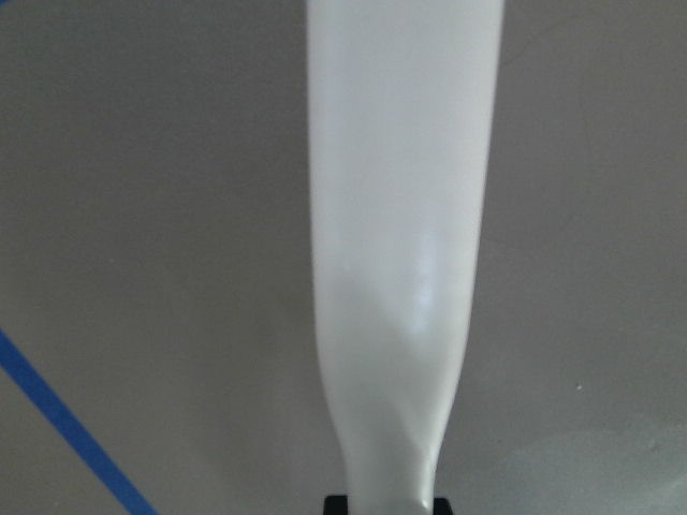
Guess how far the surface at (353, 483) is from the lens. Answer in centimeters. 14.7
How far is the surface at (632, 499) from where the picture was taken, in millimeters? 252
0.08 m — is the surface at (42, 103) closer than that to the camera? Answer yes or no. No
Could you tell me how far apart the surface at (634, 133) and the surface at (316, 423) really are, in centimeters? 17.3
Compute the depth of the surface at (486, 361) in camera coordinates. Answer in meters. 0.214
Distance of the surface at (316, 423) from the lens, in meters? 0.214
